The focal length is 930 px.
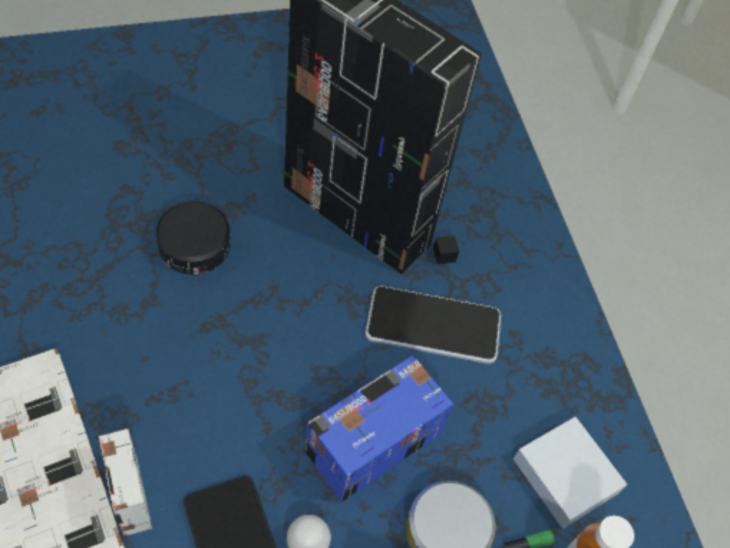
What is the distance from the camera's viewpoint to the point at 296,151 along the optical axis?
108.7cm

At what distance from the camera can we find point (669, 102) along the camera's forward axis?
2202 mm

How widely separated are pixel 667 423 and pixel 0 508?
1.255m

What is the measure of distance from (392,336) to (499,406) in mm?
141

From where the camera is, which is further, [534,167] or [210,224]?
[534,167]

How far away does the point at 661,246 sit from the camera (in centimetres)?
197.5

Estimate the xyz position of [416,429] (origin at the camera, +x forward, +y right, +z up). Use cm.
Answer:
(92.3, 5.1, -15.3)

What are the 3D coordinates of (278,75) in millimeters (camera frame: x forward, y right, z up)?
(1263, -117, 269)

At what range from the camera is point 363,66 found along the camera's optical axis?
2.958ft

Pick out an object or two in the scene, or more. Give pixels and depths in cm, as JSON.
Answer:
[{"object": "ball", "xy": [309, 537], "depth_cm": 88.9}, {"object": "can", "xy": [451, 527], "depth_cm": 91.5}, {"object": "box", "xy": [376, 428], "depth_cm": 91.7}]

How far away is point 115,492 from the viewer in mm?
854

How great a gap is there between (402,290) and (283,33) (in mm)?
447

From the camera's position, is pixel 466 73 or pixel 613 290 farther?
pixel 613 290

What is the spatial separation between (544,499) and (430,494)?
0.416 feet

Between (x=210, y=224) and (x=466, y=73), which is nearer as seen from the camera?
(x=466, y=73)

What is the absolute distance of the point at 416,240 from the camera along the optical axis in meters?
1.071

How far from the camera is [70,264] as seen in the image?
107.4cm

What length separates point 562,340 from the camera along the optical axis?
1.081 metres
